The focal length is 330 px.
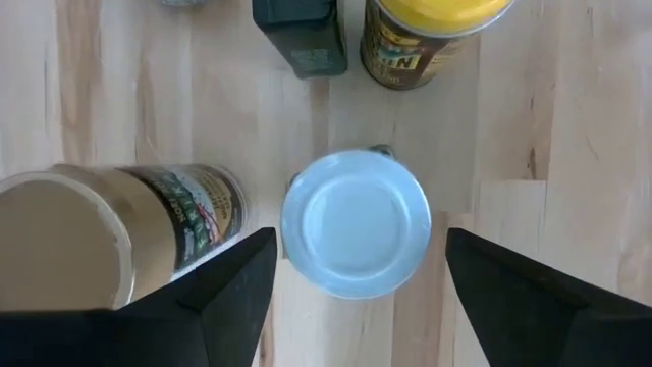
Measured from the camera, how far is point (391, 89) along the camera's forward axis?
0.20 m

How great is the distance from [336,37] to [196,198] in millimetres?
92

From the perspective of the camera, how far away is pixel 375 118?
7.81 inches

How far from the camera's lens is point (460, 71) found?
19.2cm

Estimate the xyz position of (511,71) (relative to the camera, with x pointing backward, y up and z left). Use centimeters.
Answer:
(-19.0, 6.5, -10.4)

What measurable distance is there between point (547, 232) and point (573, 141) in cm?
5.6

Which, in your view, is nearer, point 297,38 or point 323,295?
point 297,38

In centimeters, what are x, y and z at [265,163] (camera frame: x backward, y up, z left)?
(-20.6, 1.3, 4.2)

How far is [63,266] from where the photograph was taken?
102 mm

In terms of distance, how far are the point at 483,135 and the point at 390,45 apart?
0.10 metres

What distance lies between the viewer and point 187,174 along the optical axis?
158 mm

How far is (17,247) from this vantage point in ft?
0.34

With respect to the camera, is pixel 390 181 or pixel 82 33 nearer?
pixel 390 181

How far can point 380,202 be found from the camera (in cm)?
9.4

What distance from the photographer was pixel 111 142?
0.21 meters

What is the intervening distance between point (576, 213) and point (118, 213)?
0.23m

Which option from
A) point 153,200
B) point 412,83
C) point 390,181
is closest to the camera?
point 390,181

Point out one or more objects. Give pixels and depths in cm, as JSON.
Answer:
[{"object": "dark box", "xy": [301, 32], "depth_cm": 12.4}, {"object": "tan-lidded jar", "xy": [83, 240], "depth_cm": 10.1}, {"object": "white-capped bottle", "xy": [356, 223], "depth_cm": 9.5}, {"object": "yellow-lidded jar", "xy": [433, 25], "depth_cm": 9.5}]
